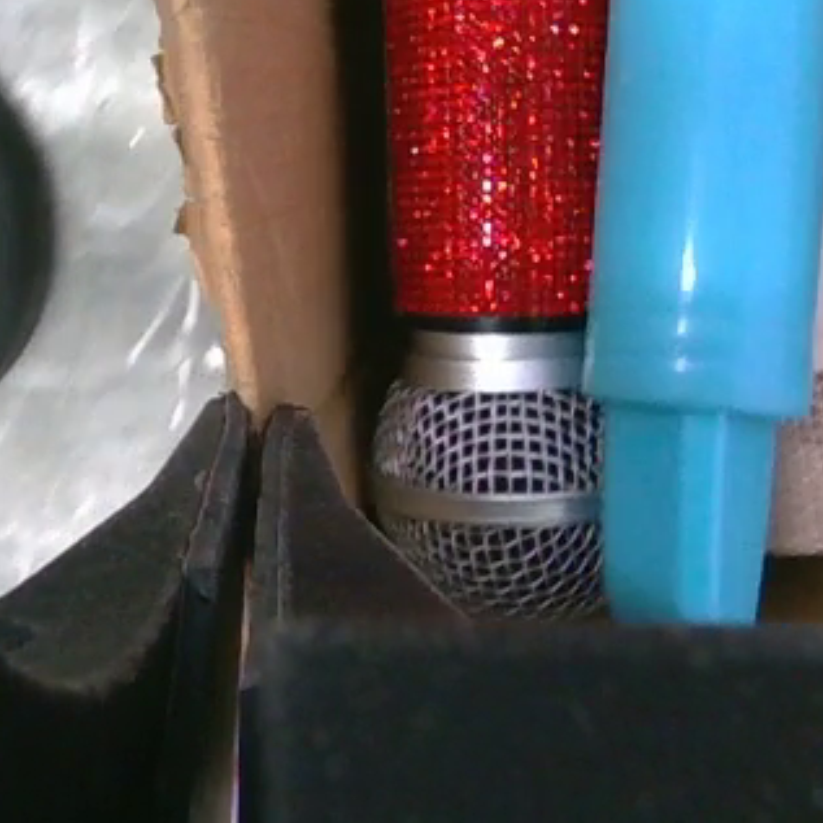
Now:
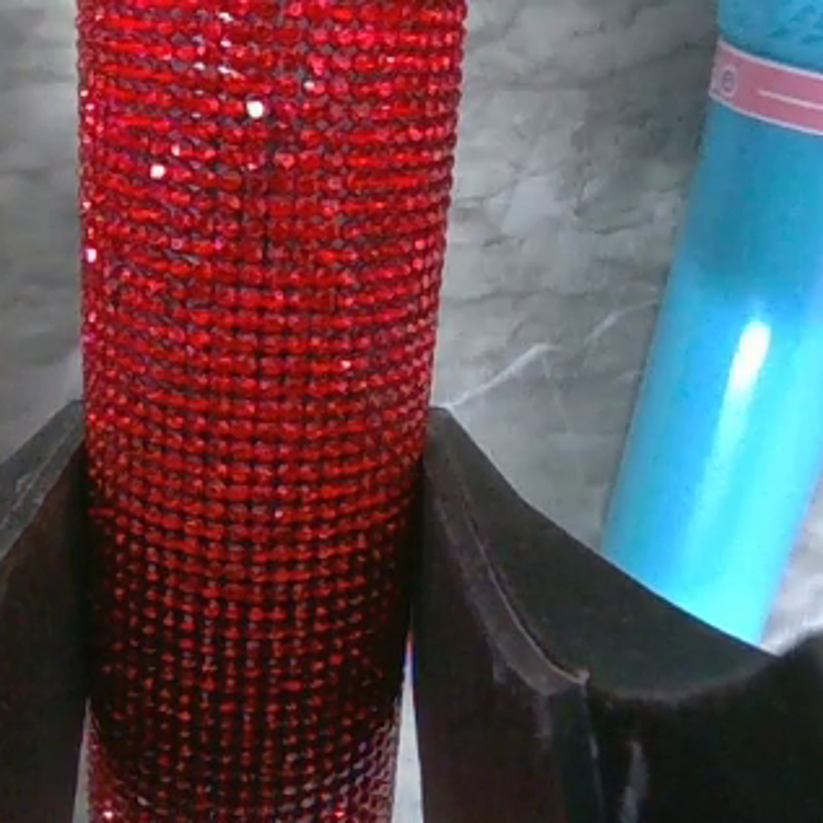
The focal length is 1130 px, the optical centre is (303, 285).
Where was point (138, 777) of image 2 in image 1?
moved
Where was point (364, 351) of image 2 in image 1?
moved
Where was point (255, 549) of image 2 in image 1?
moved
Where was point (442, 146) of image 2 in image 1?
moved
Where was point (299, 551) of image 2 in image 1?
moved
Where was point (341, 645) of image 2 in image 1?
moved
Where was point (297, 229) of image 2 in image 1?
moved
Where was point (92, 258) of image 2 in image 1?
moved
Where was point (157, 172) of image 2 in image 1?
moved
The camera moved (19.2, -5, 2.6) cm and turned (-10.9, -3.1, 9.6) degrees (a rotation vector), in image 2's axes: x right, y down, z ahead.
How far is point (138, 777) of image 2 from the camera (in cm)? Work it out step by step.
Same point in image 1: it moved, so can't triangulate
Estimated depth ≈ 12.2 cm
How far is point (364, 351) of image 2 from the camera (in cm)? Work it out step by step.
Same point in image 1: it moved, so can't triangulate
Estimated depth ≈ 10.8 cm
